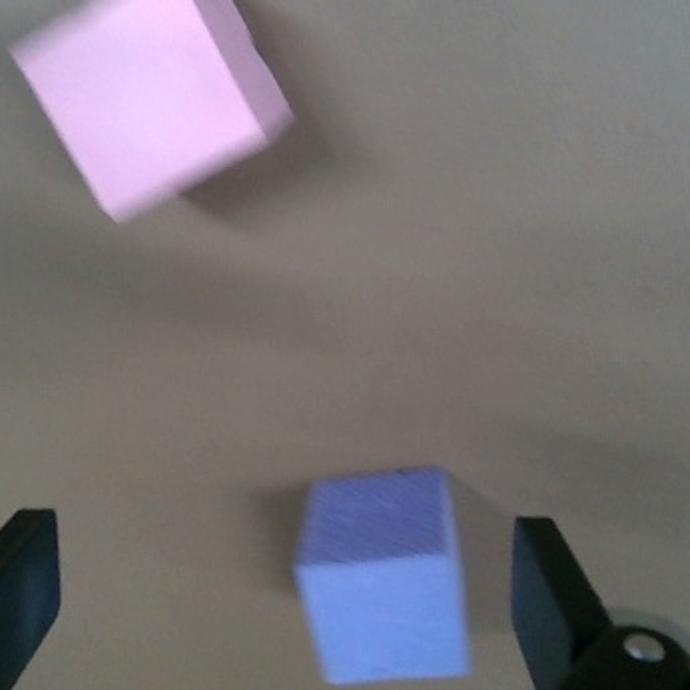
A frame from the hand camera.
Someone behind the camera has a finger on the pink block at x=152, y=80. Should I tell them to slide it left or right to reach the purple block at x=381, y=599?
right
Suppose the pink block at x=152, y=80 is centered in the frame; which way should the camera turn to center the purple block at x=381, y=599 instead, left or right?
right
If the items were listed from top to bottom as they appear in the image, would the purple block at x=381, y=599 come after the pink block at x=152, y=80?
yes
